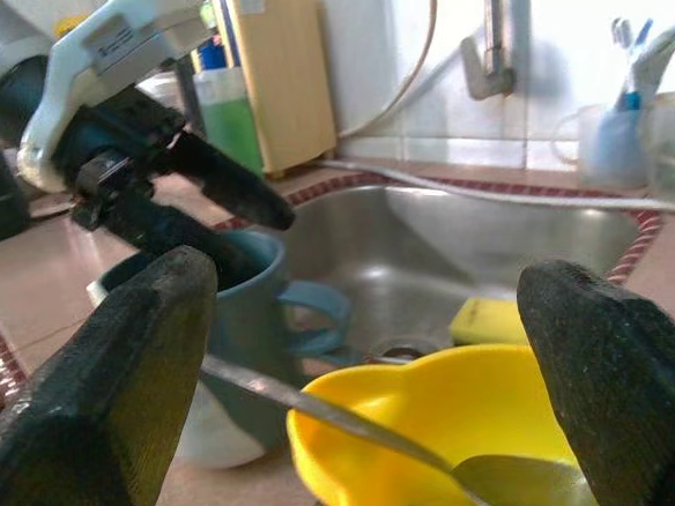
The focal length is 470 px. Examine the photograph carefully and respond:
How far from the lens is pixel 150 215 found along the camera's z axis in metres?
0.193

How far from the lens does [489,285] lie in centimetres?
57.7

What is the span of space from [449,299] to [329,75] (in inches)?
15.84

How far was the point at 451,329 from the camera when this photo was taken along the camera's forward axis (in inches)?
20.95

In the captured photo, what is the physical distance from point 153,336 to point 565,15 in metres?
0.563

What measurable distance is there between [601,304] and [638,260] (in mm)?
319

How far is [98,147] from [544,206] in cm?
43.4

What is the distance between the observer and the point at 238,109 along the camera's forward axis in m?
0.565

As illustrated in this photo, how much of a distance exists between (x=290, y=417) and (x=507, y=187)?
0.456 metres

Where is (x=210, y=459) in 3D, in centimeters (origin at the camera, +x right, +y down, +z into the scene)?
(-5.4, 8.7, 19.8)

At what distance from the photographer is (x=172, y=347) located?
0.074 meters

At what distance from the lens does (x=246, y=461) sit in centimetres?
20.4

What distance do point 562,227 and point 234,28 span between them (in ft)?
1.527

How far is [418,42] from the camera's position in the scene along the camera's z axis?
616 millimetres

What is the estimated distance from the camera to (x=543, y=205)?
1.599ft

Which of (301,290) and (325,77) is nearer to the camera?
(301,290)

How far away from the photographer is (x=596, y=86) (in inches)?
19.45

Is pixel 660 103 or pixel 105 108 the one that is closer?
pixel 105 108

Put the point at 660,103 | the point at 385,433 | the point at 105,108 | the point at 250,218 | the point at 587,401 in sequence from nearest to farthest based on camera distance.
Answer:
the point at 587,401 → the point at 385,433 → the point at 105,108 → the point at 250,218 → the point at 660,103

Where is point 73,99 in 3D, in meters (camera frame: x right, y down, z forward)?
(-0.103, -0.060, 0.179)

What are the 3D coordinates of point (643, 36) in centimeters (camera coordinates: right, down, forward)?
(25.5, -18.1, 38.7)

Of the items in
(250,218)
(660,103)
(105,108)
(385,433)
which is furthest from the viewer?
(660,103)

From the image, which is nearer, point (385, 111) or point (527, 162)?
point (527, 162)
